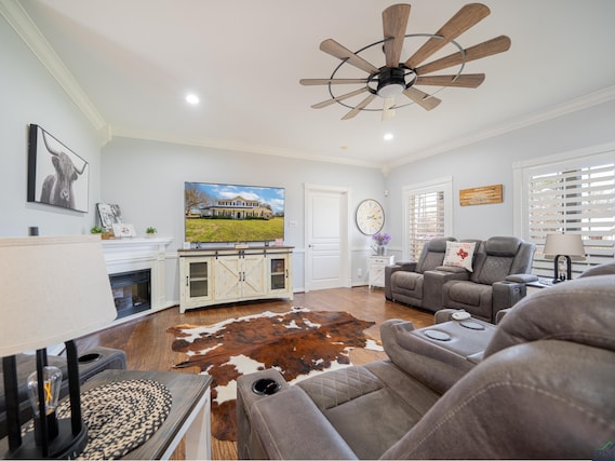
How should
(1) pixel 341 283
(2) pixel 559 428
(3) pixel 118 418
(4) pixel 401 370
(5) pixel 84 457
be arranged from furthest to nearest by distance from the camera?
(1) pixel 341 283 > (4) pixel 401 370 > (3) pixel 118 418 > (5) pixel 84 457 > (2) pixel 559 428

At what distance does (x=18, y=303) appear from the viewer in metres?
0.47

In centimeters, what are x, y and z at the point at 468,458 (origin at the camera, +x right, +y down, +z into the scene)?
(25, 35, 39)

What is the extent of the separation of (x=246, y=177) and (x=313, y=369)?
3.25 meters

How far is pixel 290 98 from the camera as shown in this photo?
2741 mm

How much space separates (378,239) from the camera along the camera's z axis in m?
4.94

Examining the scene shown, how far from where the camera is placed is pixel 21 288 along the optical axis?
18.7 inches

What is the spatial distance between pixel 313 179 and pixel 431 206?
2251mm

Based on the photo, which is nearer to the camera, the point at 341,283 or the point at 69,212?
the point at 69,212

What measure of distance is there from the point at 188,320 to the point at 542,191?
192 inches

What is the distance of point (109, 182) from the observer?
3348 mm

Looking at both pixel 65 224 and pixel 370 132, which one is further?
pixel 370 132

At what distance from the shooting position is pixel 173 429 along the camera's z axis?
696 millimetres

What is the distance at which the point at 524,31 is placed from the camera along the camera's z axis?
1.94 metres

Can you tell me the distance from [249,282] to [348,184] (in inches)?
111

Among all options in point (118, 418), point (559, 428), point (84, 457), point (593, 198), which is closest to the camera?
point (559, 428)

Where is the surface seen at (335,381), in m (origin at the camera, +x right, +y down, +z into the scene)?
(0.12, 0.68, 1.10)

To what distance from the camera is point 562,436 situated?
1.01 feet

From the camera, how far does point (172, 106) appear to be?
2.85 meters

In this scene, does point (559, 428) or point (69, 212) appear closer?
point (559, 428)

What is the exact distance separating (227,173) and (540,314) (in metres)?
4.19

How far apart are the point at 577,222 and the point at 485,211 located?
978mm

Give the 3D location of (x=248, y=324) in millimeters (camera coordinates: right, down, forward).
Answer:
(-734, 1147, 2924)
